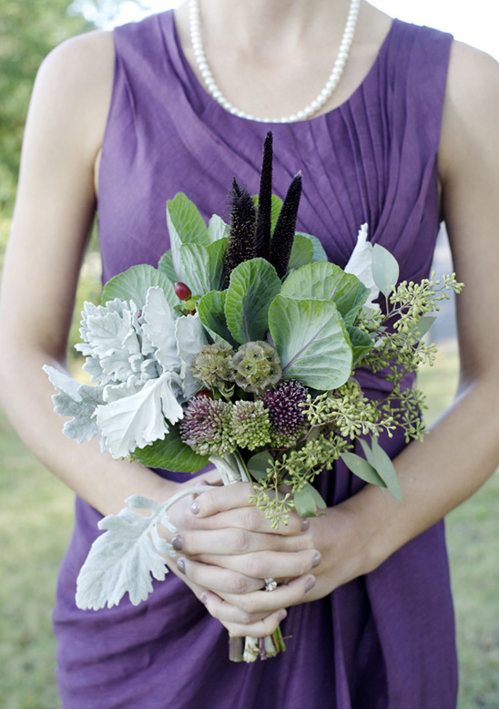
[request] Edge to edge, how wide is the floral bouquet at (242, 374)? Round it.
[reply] 0.40 m.
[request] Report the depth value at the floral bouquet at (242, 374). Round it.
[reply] 0.83 m.
